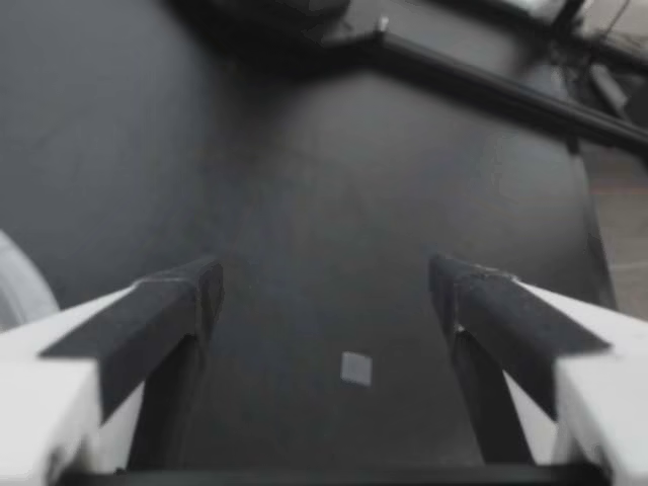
[request] How wide is the grey square where the fingers would close on it in inches?
[reply] approximately 0.8 inches
[request] Depth estimate for the grey square, please. (in inches)
[reply] approximately 15.4 inches
